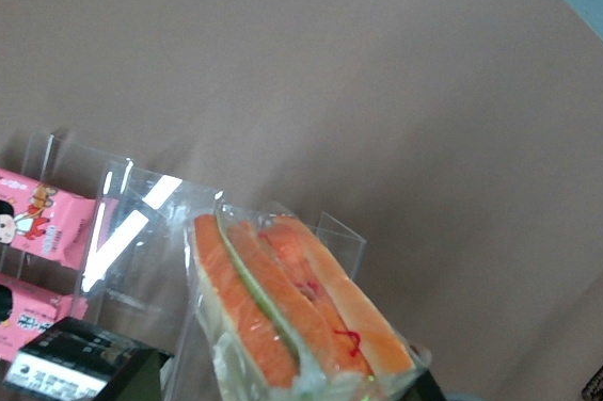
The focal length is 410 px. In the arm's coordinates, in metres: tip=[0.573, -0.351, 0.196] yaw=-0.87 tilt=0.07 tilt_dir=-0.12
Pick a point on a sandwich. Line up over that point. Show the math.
Sandwich: pixel (297, 327)
Going straight down, the gripper lands at: (280, 351)
Offset right in the picture ≈ 0.006 m
Offset up in the picture ≈ 0.021 m
Picture right, in the arm's axes = (cos(yaw), sin(yaw)) = (cos(-0.87), sin(-0.87)) = (0.645, -0.764)
Picture up, in the arm's axes = (-sin(yaw), cos(yaw)) = (0.764, 0.645)
Move = offset right × picture right + offset up × picture up = 0.006 × (0.645, -0.764) + 0.021 × (0.764, 0.645) = (0.020, 0.009) m
Goal = tip + move = (0.573, -0.351) + (0.020, 0.009) = (0.593, -0.342) m
Distance to move = √(0.020² + 0.009²) = 0.022 m
Already lined up (within 0.02 m)? 0.022 ≥ 0.02, so no
